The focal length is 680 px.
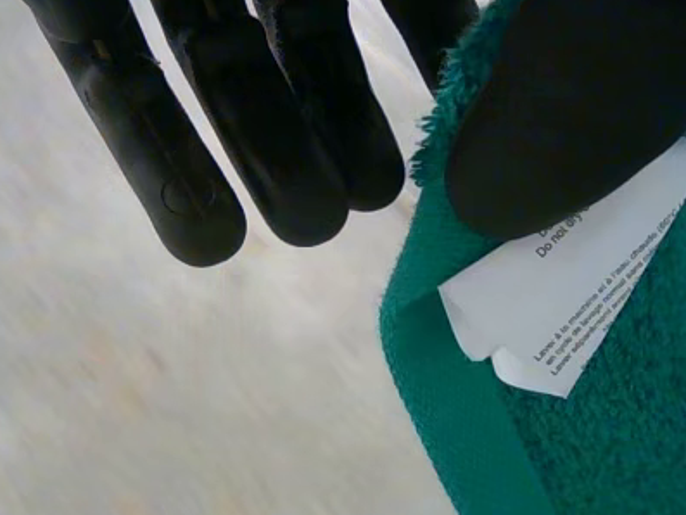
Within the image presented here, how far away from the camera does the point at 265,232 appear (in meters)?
0.666

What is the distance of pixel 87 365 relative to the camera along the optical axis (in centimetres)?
62.1

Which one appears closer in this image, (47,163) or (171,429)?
(171,429)

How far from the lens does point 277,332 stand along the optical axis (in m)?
0.609

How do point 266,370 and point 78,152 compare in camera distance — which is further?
point 78,152

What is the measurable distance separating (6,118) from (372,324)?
513 millimetres

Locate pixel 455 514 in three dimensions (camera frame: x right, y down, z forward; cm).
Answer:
(8.5, 19.3, 50.7)

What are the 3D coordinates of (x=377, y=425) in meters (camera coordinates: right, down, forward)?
(0.029, 0.137, 0.551)

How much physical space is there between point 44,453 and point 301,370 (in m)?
0.226

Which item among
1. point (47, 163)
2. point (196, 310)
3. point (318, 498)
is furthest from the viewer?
point (47, 163)

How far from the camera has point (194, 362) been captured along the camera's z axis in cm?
60.6

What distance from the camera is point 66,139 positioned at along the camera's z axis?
77.3cm

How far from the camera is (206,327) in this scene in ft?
2.039

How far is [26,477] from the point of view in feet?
1.887

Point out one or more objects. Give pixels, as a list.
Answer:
- white care label (572,282)

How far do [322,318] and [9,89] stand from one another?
0.509 meters

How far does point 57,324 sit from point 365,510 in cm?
33.8

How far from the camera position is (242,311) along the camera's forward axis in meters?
0.624
